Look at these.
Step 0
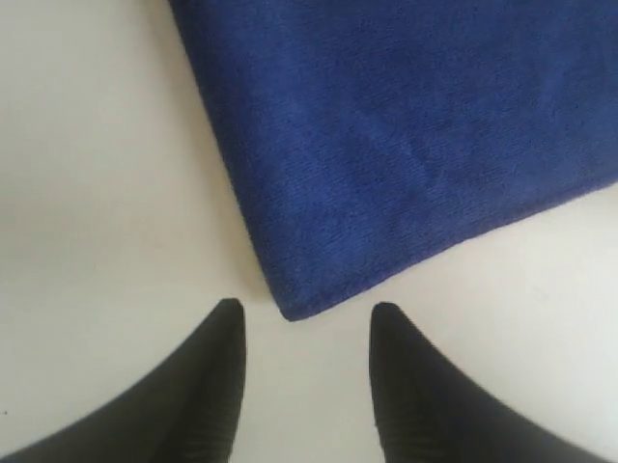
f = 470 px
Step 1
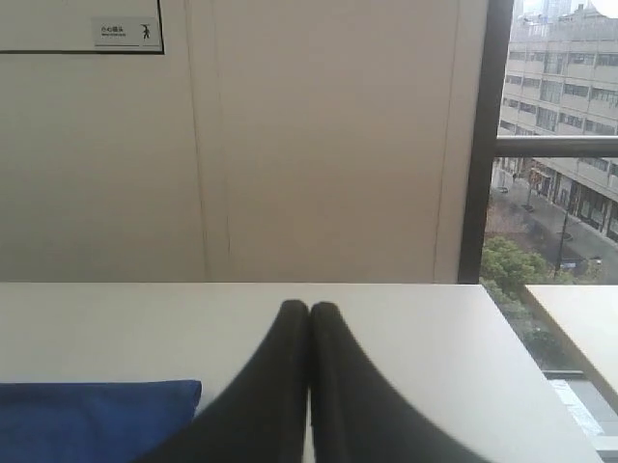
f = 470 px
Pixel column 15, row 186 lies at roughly 90.7 centimetres from the camera.
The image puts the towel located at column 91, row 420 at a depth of 50.7 centimetres.
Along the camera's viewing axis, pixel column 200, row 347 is 64.8 centimetres out.
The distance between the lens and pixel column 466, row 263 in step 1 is 97.5 centimetres.
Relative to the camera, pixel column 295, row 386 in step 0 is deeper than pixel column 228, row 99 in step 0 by 3.0 centimetres.
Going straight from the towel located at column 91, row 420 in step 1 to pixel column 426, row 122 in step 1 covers 69.5 centimetres.
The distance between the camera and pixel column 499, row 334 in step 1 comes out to 67.8 centimetres.
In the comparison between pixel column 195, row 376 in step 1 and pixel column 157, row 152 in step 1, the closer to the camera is pixel column 195, row 376 in step 1.
